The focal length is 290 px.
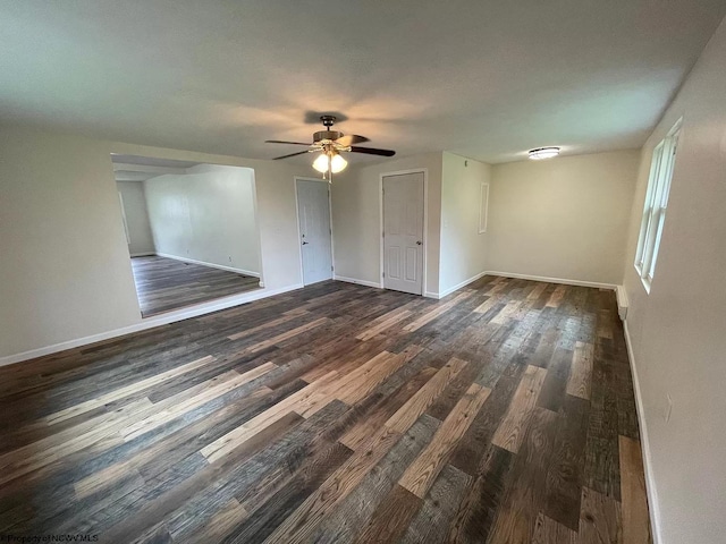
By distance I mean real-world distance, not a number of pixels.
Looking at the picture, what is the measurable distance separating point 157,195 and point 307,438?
33.0ft

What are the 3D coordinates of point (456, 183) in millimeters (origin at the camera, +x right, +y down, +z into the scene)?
(1618, -1540, 4938)

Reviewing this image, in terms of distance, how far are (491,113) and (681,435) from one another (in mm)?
2636

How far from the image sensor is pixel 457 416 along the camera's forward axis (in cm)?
214

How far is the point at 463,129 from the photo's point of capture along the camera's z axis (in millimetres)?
3199

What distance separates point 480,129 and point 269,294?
423 centimetres

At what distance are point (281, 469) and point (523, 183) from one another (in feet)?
20.5

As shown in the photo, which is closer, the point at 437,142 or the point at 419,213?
the point at 437,142

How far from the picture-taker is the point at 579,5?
50.1 inches

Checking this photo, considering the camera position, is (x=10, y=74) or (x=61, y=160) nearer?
(x=10, y=74)

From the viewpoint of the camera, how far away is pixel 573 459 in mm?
1738

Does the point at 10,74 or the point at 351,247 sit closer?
the point at 10,74

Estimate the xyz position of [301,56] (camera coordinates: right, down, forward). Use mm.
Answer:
(-356, -1245, 1646)

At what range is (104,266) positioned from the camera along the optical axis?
3.57 meters

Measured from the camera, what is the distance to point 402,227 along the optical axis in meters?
5.17

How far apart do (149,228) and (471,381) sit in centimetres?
1136

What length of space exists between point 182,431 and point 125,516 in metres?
0.59

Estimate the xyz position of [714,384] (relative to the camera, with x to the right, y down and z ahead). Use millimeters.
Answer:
(1262, 406, 1026)

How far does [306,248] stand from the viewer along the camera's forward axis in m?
5.89

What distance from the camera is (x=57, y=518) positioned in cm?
147

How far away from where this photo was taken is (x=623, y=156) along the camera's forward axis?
4711mm

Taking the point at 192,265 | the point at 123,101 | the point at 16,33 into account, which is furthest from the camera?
the point at 192,265

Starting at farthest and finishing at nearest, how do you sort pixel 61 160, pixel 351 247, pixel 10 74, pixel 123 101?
1. pixel 351 247
2. pixel 61 160
3. pixel 123 101
4. pixel 10 74
